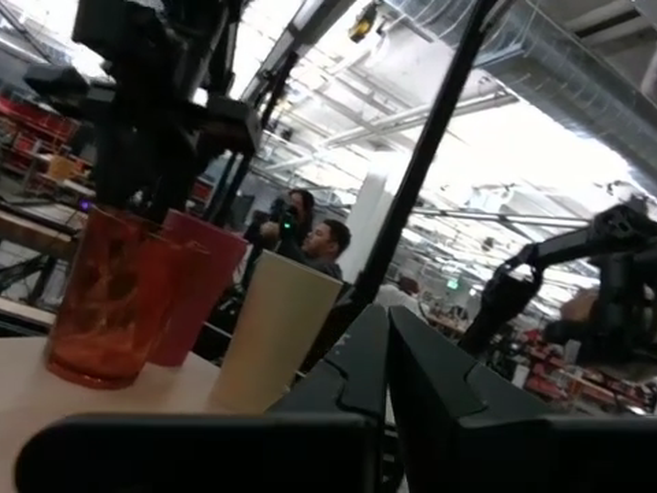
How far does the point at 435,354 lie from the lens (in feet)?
0.249

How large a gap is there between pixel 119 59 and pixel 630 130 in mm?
3574

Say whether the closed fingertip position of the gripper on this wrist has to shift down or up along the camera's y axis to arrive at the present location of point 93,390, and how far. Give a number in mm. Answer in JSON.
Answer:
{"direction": "down", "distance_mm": 76}

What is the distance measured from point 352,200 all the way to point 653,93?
10.871 feet

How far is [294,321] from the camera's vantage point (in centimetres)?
36.9

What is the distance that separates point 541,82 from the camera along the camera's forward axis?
279.8 cm

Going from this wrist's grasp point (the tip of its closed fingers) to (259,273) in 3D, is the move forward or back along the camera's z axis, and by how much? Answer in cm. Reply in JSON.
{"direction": "forward", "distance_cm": 27.0}

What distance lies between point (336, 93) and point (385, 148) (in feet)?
2.841

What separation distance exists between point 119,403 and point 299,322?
14.1 centimetres

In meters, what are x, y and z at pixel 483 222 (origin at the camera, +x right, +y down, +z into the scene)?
(1.907, -0.294, 5.338)

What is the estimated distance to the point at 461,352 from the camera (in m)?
0.076

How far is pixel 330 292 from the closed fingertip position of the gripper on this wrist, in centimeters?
27.9

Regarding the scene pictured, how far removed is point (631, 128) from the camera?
2.974 meters

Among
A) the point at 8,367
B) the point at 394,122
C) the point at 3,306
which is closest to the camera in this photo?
the point at 8,367

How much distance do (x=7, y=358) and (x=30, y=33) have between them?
5.982 m

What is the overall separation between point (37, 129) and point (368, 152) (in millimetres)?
3729

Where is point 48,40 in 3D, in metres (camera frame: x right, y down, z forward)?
(-3.030, -2.236, 4.961)

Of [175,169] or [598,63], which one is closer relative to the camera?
[175,169]

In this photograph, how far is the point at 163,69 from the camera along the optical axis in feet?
1.079

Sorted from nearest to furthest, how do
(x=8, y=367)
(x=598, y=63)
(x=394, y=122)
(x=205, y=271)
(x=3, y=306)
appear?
(x=8, y=367), (x=205, y=271), (x=3, y=306), (x=598, y=63), (x=394, y=122)

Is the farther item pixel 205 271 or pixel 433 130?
pixel 433 130

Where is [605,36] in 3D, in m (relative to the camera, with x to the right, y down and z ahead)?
(1.773, -1.345, 2.723)

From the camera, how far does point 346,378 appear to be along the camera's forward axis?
6.8 cm

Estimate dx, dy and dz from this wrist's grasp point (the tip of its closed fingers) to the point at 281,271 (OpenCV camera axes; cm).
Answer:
(-5.5, 0.1, 26.1)

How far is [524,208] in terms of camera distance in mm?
5136

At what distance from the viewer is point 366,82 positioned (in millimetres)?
4568

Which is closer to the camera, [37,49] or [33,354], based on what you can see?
[33,354]
